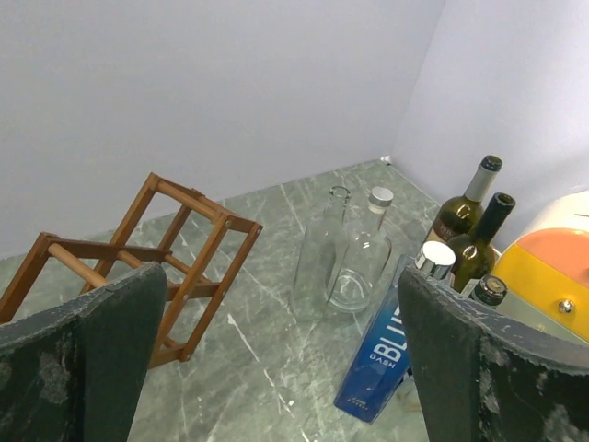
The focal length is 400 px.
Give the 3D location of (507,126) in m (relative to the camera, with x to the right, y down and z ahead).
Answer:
(0.458, -0.203, 0.845)

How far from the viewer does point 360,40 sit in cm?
82.9

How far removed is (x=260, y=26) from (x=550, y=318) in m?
0.684

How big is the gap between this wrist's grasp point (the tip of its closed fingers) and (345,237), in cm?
42.2

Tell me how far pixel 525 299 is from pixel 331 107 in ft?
1.799

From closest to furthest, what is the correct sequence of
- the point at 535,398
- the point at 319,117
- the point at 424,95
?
the point at 535,398, the point at 319,117, the point at 424,95

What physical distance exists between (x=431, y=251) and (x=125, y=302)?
1.070 feet

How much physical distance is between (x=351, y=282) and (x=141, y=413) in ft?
1.189

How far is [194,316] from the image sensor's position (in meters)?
0.645

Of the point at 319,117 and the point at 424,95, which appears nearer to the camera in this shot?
the point at 319,117

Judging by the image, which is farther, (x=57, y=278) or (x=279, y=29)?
(x=279, y=29)

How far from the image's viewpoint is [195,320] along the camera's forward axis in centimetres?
63.8

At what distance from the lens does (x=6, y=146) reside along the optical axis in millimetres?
583

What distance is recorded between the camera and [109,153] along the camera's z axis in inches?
26.66

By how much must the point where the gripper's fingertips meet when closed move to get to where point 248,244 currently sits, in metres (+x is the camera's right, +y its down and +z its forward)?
(-0.061, 0.016, 0.435)

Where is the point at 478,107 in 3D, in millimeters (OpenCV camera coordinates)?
(414, -256, 888)

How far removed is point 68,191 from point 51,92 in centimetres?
17.2

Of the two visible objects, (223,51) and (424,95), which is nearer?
(223,51)

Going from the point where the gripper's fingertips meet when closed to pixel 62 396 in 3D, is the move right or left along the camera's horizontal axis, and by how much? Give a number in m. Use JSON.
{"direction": "left", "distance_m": 0.042}

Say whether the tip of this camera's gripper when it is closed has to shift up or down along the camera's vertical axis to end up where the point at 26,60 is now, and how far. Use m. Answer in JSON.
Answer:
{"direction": "up", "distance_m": 0.235}

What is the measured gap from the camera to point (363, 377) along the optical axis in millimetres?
501

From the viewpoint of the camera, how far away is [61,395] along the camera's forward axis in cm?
8.0

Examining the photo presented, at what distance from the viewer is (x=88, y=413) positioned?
0.092 metres

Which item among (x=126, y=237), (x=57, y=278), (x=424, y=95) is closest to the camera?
(x=126, y=237)

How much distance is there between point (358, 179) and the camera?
1.020 m

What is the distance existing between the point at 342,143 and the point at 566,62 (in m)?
0.477

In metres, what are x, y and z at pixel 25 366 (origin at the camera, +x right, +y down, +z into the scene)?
(-0.047, 0.025, 0.069)
